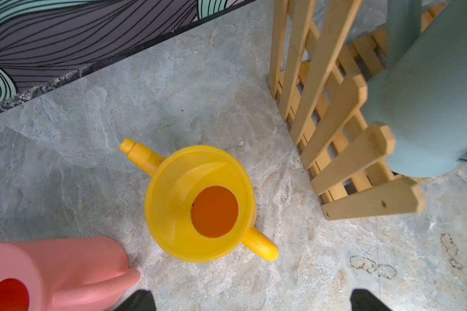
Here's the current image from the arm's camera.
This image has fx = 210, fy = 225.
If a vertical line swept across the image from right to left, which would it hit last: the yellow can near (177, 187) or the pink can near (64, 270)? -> the pink can
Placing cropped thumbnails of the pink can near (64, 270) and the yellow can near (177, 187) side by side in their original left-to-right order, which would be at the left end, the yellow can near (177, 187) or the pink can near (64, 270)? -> the pink can
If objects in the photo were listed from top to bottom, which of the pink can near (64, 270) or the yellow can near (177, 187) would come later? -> the pink can
